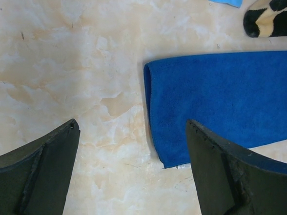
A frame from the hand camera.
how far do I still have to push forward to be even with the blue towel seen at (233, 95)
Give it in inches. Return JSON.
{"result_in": 5.1}
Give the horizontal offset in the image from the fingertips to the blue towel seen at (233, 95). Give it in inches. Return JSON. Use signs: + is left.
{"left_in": -6.1}
